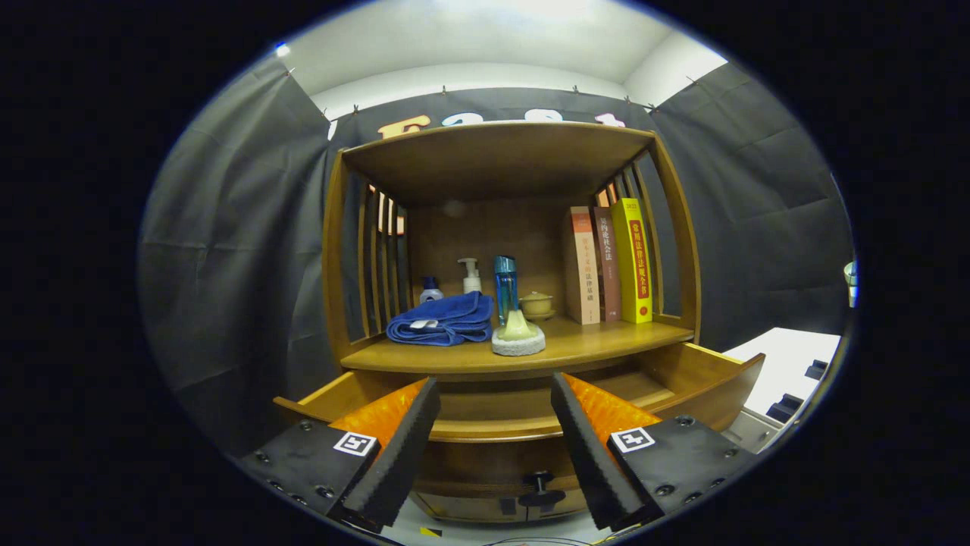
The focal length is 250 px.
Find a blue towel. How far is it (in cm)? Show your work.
Pixel: (459, 312)
Edge pixels: (386, 328), (491, 314)
Apparent size = sqrt((491 - 386)^2 + (328 - 314)^2) = 106 px
Real size: about 20.3 cm
Distance from the camera = focal length * real size / apparent size = 250 * 20.3 / 106 = 47.9 cm
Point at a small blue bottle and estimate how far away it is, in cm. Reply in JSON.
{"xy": [506, 287], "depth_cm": 62.5}
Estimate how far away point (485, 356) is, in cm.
34.3
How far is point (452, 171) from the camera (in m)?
0.483
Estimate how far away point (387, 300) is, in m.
0.530
